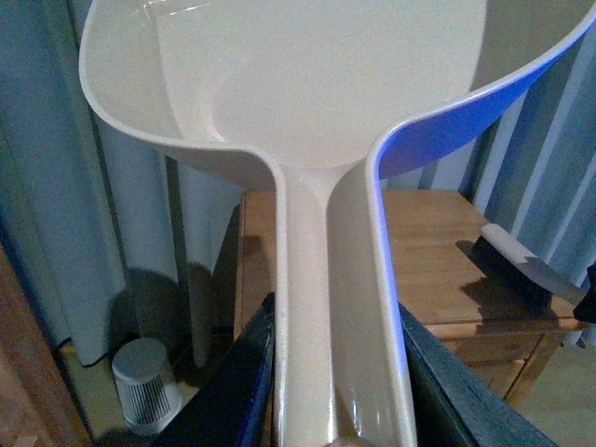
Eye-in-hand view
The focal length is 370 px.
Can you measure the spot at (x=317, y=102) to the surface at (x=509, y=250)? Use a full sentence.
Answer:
The vector from the spot at (x=317, y=102) to the surface at (x=509, y=250) has a length of 48.4 cm.
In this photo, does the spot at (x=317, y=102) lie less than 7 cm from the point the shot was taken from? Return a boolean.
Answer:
false
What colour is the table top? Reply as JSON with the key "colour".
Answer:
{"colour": "brown"}
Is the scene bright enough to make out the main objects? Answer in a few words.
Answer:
Yes, bright enough
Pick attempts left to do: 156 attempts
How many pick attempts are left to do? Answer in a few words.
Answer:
156 attempts
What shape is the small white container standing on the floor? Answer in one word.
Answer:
Cylindrical
